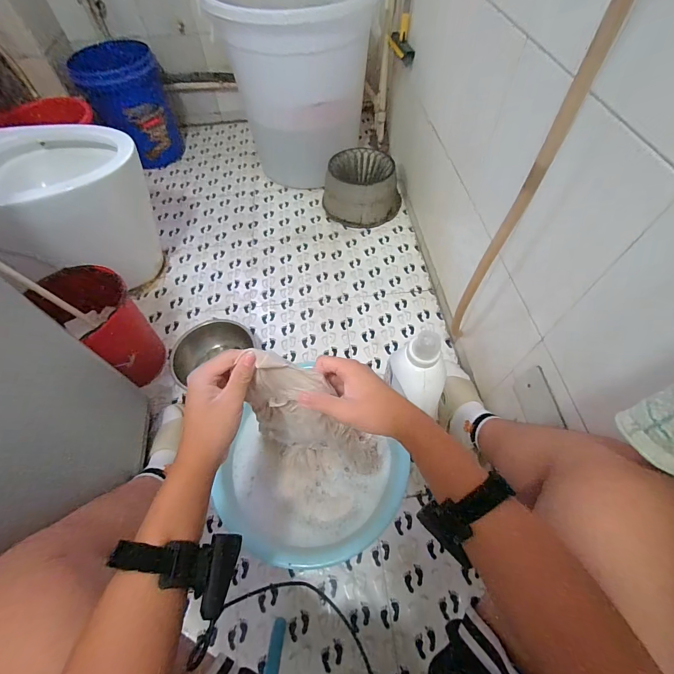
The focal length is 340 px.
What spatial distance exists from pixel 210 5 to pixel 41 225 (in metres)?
0.782

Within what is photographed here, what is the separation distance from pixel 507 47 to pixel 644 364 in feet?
1.839

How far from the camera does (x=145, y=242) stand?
3.508 ft

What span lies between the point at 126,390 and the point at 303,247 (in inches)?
29.96

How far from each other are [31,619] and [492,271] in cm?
83.9

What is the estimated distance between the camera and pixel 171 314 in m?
1.077

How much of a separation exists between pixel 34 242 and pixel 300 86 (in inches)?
36.82

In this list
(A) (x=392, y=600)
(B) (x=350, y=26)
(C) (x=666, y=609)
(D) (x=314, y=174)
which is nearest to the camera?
(C) (x=666, y=609)

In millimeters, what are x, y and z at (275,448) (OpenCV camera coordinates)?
(-117, 211, 637)

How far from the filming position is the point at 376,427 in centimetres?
35.7

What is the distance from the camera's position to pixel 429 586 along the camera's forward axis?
2.290 feet

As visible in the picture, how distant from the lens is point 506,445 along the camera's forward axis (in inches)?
21.57

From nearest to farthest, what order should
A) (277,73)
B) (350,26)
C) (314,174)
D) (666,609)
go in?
(666,609)
(350,26)
(277,73)
(314,174)

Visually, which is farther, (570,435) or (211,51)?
(211,51)

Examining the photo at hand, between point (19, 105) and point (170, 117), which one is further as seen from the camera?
point (170, 117)

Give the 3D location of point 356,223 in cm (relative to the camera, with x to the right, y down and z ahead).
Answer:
(7.0, -42.1, 124.8)

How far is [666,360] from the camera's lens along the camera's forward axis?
1.282 feet

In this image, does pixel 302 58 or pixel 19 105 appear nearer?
pixel 302 58

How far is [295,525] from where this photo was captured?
1.876ft

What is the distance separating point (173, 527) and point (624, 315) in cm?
57.0

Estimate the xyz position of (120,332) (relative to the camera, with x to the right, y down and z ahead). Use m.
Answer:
(-0.506, -0.009, 0.788)

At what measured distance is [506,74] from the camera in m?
0.595

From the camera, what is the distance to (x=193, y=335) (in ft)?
3.130
